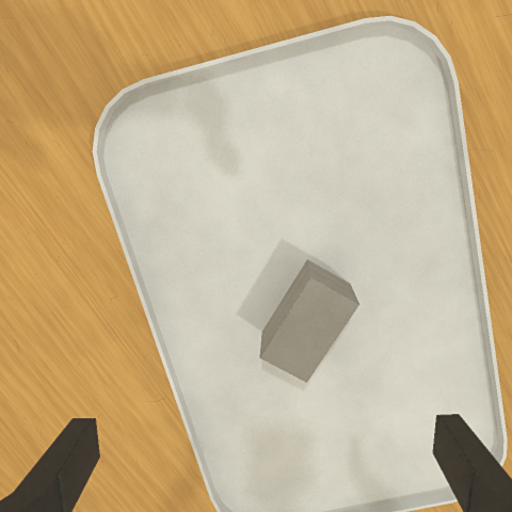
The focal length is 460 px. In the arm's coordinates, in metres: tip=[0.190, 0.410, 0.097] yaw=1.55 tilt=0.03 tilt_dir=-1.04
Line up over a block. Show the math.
Block: at (307, 321)
Spot straight below the gripper: (274, 267)
Error right in the picture ≈ 0.018 m
Error up in the picture ≈ -0.020 m
Picture right, in the arm's axes = (cos(yaw), sin(yaw)) = (cos(1.55), sin(1.55)) = (0.021, 1.000)
Picture up, in the arm's axes = (-sin(yaw), cos(yaw)) = (-1.000, 0.021)
Move = error right × picture right + error up × picture up = 0.018 × (0.021, 1.000) + (-0.020) × (-1.000, 0.021) = (0.020, 0.018) m
Target = tip + move = (0.190, 0.410) + (0.020, 0.018) = (0.210, 0.428) m
Distance to move = √(0.020² + 0.018²) = 0.027 m
Already lined up (within 0.02 m)? 0.027 ≥ 0.02, so no
